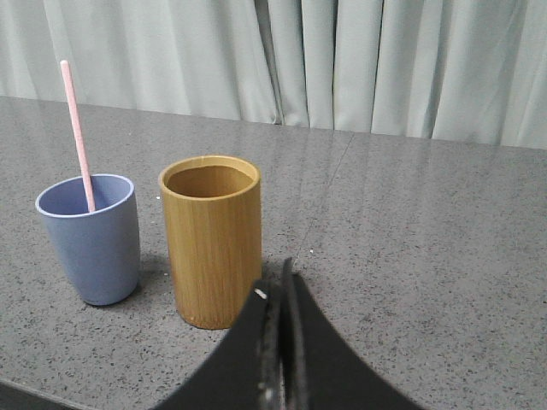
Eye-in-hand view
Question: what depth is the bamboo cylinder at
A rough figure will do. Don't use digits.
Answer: three hundred twenty-three millimetres

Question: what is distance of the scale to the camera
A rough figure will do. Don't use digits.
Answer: not found

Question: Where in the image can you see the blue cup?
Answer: column 90, row 237

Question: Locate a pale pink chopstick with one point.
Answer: column 78, row 137

